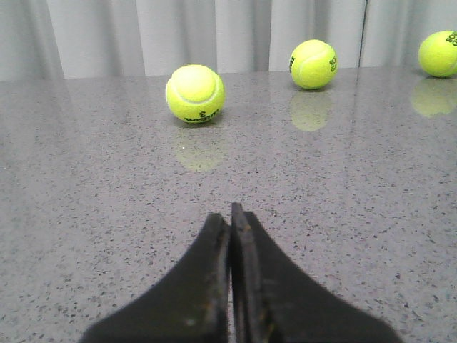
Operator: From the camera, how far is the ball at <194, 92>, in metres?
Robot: 0.382 metres.
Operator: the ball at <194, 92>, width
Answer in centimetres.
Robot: 6.6 centimetres.
